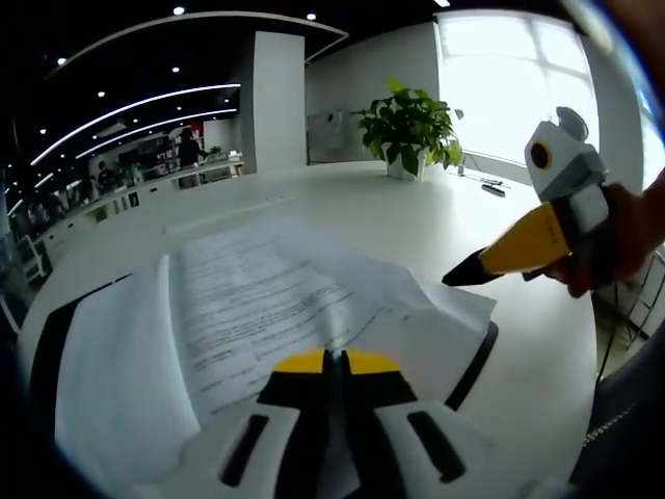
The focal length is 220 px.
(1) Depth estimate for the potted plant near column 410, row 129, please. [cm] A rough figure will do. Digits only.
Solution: 57
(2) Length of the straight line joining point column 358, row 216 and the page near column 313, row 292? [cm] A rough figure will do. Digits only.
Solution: 22
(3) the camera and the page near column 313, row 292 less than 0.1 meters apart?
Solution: no
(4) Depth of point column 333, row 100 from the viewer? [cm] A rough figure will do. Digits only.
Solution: 292
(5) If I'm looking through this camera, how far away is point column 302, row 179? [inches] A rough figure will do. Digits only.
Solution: 28
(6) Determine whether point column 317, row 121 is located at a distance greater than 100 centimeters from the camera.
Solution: yes
